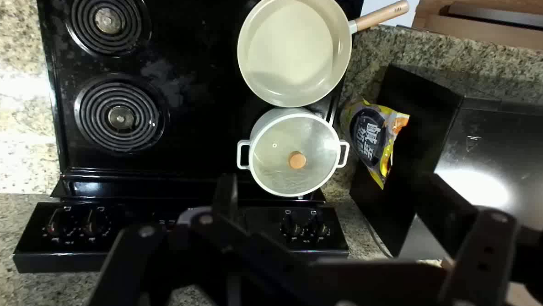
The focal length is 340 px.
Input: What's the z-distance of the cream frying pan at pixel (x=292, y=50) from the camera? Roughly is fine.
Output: I'd say 85 centimeters.
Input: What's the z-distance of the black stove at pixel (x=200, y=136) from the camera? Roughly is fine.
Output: I'd say 93 centimeters.
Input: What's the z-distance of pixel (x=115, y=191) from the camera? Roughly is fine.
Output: I'd say 88 centimeters.
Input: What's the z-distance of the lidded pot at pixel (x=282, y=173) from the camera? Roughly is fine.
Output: I'd say 91 centimeters.
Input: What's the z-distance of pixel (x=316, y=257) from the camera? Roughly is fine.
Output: I'd say 84 centimeters.
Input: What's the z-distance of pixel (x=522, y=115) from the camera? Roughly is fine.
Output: I'd say 76 centimeters.
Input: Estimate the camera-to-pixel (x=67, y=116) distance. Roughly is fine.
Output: About 84 centimeters from the camera.
